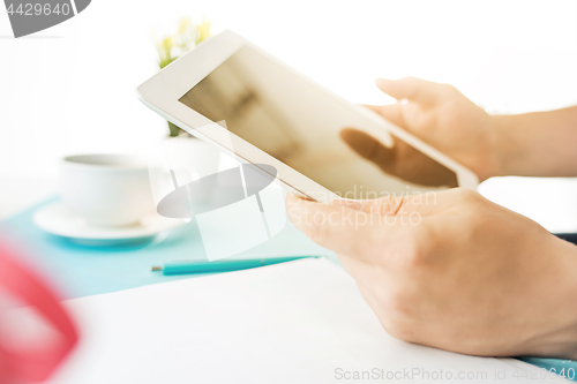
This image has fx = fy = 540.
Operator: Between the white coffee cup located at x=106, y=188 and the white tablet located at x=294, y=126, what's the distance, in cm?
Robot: 17.5 cm
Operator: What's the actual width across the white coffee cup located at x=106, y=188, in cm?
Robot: 8.5 cm
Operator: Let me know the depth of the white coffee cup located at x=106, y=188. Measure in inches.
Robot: 18.5 in
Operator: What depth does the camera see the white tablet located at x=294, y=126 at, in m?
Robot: 0.444 m
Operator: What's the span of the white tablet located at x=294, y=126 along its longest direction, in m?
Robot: 0.277 m
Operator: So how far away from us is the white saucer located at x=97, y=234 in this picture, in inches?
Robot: 18.5 in
